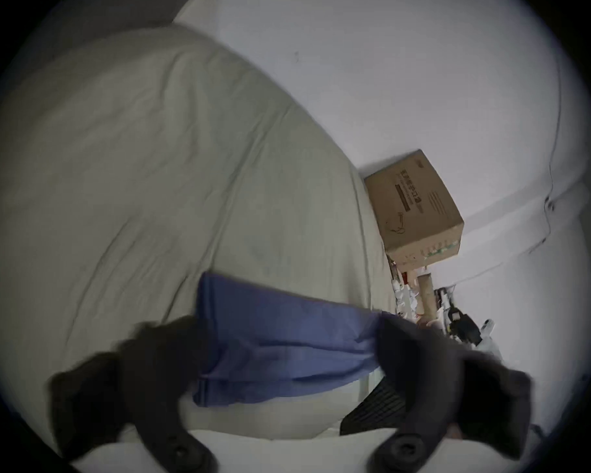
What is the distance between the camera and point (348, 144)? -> The depth is 101.8 cm.
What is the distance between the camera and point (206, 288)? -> The depth is 17.5 cm.
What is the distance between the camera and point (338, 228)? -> The depth is 50.9 cm.
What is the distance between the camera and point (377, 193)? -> The depth is 115.1 cm.
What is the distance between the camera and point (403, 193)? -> The depth is 101.7 cm.
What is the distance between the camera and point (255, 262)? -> The depth is 24.1 cm.
